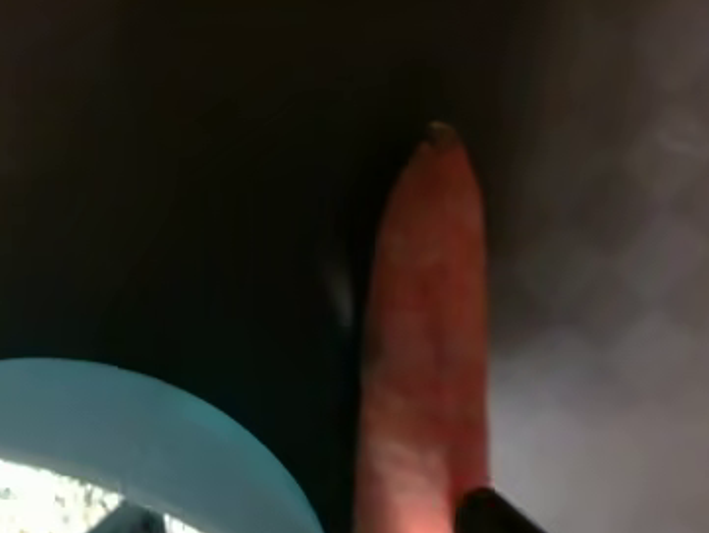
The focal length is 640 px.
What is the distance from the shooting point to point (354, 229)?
0.108 metres

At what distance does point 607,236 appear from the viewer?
0.112 metres

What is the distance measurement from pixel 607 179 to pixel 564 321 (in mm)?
25

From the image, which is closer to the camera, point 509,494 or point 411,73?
point 411,73

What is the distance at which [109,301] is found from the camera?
109 mm

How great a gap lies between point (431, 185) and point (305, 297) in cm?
3.0

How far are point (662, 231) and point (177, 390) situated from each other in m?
0.089

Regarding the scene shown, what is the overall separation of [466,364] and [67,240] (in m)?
0.069

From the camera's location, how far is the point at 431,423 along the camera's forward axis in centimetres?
9.6

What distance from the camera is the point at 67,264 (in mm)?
106

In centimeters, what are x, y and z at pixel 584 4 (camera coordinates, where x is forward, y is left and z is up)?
(10.1, -3.5, 4.0)

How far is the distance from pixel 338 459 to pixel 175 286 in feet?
0.147

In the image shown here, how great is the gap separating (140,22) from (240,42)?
1.6 centimetres

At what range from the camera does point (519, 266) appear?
0.369ft

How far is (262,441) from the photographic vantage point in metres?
0.117

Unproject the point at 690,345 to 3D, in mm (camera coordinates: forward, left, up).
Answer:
(119, -61, -14)

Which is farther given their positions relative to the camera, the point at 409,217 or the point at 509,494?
the point at 509,494

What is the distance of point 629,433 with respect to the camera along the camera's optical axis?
0.405 feet

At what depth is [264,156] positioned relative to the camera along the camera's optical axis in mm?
104

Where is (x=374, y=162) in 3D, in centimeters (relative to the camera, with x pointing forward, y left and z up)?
(10.6, -0.3, 1.7)
